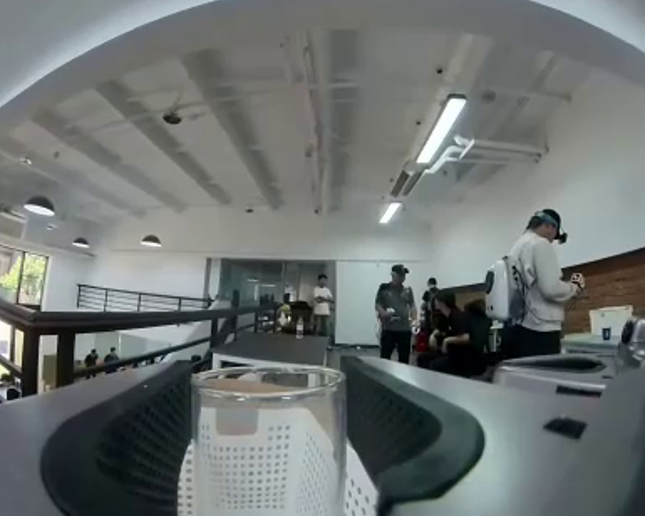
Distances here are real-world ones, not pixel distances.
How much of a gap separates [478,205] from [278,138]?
383.0 cm

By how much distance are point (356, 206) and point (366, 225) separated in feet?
1.65

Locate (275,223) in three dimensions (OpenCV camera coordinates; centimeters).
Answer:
(-110.6, -82.2, 589.2)

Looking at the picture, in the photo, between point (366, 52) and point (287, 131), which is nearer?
point (366, 52)

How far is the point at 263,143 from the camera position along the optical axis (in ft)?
12.56

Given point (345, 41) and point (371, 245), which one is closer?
point (345, 41)

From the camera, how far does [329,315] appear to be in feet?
18.89

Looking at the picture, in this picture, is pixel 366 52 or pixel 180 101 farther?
pixel 180 101

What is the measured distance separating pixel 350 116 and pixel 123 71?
2916mm

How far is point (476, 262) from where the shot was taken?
15.064 feet

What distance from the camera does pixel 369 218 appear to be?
19.765 feet

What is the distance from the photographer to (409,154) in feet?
13.11

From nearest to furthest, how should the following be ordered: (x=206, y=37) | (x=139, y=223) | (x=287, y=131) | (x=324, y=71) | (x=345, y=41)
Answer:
(x=206, y=37) → (x=345, y=41) → (x=324, y=71) → (x=287, y=131) → (x=139, y=223)

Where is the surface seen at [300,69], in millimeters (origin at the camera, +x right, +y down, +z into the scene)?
(-151, -2043, 2322)

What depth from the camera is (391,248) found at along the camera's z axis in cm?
598.7

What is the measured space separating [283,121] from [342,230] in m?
3.11

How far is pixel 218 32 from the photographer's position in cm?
70.7

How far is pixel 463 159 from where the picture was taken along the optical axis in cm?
295.1

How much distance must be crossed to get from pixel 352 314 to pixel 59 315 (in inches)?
219.81

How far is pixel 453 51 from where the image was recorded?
80.21 inches

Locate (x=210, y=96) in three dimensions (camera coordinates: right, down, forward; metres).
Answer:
(-1.317, -2.022, 2.536)

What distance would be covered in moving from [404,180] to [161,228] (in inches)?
220.75

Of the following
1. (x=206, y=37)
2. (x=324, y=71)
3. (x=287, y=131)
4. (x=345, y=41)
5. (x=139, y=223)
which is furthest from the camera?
(x=139, y=223)
